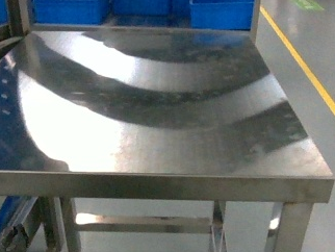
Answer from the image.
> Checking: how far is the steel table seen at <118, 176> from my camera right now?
The distance between the lens and the steel table seen at <118, 176> is 49.2 centimeters.
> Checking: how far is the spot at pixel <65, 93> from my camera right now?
The distance between the lens and the spot at pixel <65, 93> is 71.1 centimeters.
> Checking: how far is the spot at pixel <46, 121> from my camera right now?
The distance between the lens and the spot at pixel <46, 121> is 61.8 centimeters.
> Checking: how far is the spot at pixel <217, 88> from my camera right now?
The distance between the lens and the spot at pixel <217, 88> is 74.4 centimeters.
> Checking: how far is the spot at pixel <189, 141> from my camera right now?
The distance between the lens and the spot at pixel <189, 141> is 56.8 centimeters.
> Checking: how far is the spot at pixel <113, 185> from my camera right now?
The distance between the lens and the spot at pixel <113, 185> is 49.8 centimeters.
